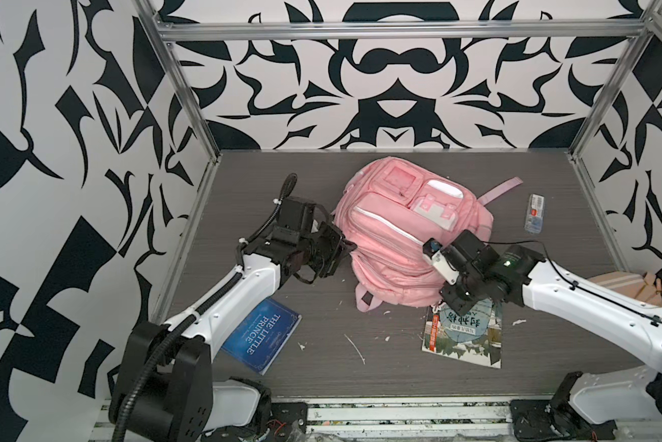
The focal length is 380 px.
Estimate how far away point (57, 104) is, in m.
0.673
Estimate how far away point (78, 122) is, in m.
0.732
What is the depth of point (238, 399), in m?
0.599
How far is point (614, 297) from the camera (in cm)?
49.3
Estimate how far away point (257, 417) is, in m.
0.662
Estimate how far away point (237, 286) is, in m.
0.530
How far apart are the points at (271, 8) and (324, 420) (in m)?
0.937
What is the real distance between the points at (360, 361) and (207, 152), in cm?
83.4
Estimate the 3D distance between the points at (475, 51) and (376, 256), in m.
0.608
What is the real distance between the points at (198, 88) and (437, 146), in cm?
75.4
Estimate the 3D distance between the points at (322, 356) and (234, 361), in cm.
19.2
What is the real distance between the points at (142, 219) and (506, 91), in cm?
103.7
